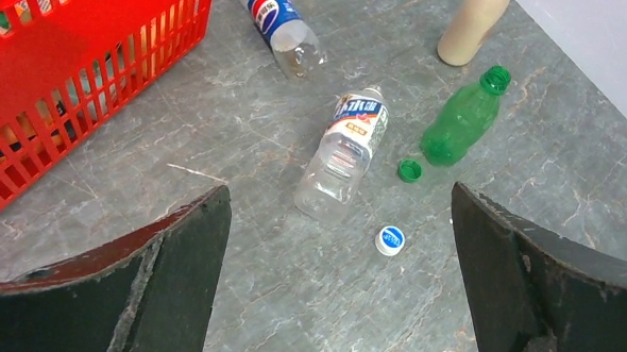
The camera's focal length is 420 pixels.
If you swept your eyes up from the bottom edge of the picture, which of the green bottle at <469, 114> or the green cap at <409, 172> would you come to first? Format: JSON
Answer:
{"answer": "the green cap"}
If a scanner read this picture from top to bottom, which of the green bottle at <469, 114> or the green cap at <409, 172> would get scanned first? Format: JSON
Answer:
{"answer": "the green bottle"}
